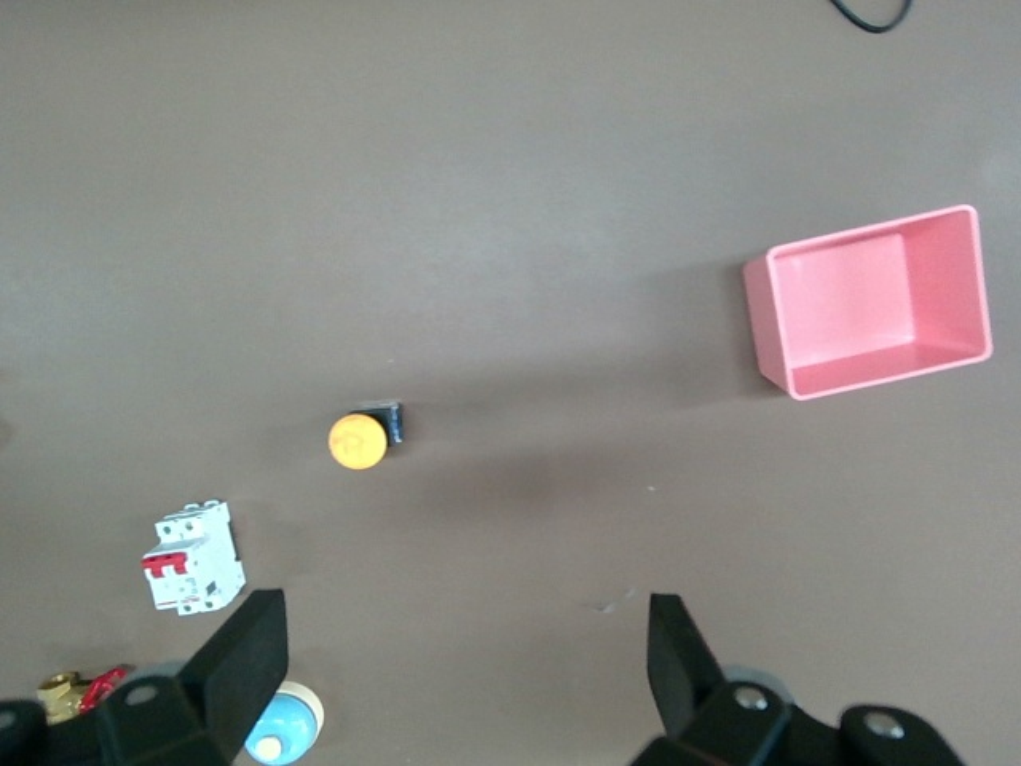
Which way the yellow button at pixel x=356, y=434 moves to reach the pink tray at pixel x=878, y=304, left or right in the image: right.
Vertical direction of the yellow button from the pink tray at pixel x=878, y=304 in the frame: down
